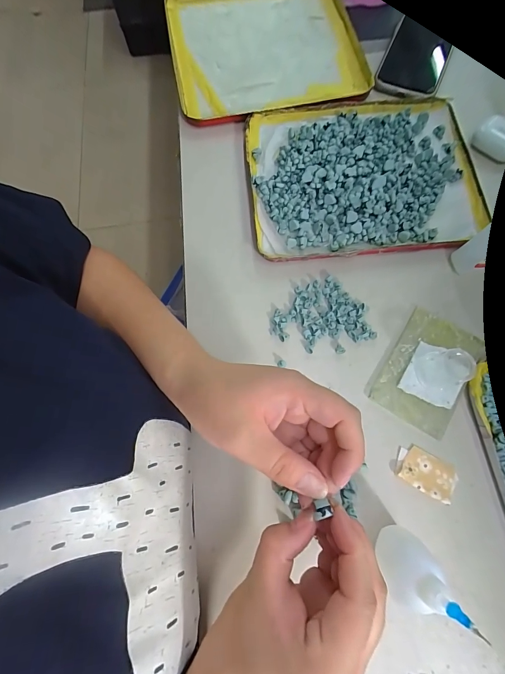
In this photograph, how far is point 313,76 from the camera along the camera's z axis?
0.461 metres

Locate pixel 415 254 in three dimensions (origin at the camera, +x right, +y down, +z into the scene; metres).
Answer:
(0.171, -0.087, 0.336)

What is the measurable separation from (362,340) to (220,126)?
12.33 inches

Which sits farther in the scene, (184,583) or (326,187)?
(326,187)

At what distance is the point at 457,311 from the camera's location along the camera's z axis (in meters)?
0.317

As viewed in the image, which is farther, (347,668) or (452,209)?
(452,209)

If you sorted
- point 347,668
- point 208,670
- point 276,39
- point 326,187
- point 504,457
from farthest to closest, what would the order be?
point 276,39, point 326,187, point 504,457, point 208,670, point 347,668

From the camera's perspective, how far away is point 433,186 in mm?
354

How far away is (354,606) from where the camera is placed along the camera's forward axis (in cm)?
15.1

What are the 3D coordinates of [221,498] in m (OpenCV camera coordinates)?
(-0.026, 0.137, 0.271)

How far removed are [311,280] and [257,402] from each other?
0.601 ft

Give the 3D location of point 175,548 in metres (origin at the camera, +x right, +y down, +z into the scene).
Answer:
(-0.049, 0.134, 0.204)

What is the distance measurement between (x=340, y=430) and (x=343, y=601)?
0.079 metres

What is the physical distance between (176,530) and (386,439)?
0.623ft

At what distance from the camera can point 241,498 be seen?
273mm

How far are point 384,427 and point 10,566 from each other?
0.271 m

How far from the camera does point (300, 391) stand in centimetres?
18.7

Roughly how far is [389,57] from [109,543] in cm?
59.6

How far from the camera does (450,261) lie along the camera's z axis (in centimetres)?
33.1

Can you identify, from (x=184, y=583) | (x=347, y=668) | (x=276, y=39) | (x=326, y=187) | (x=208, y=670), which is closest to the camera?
(x=347, y=668)

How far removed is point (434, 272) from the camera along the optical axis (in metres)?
0.332

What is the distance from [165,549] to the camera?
19.7 cm

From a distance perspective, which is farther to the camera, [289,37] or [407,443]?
[289,37]
